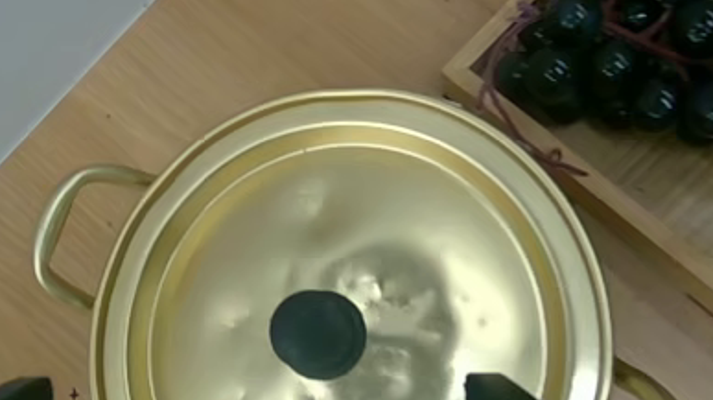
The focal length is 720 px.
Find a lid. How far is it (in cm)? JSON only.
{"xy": [349, 251], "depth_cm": 23.6}
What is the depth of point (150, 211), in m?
0.26
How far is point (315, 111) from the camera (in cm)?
24.9
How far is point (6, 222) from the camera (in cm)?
35.3
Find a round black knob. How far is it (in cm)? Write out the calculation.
Pixel: (315, 325)
Opposite edges: (317, 290), (317, 378)
Apparent size = 378 - 290 = 88 px
True size ≈ 2.5 cm
Distance = focal length * true size / apparent size = 720 * 2.5 / 88 = 20.5 cm
